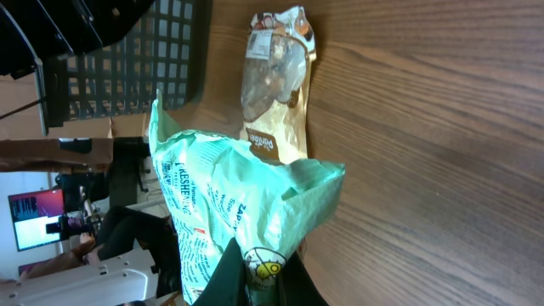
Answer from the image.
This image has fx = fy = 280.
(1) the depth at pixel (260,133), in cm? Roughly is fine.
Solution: 39
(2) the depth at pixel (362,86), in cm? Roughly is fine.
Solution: 31
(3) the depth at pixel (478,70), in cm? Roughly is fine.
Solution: 22
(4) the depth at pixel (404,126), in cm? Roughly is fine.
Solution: 27
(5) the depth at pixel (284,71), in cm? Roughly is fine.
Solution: 37
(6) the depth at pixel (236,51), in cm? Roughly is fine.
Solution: 49
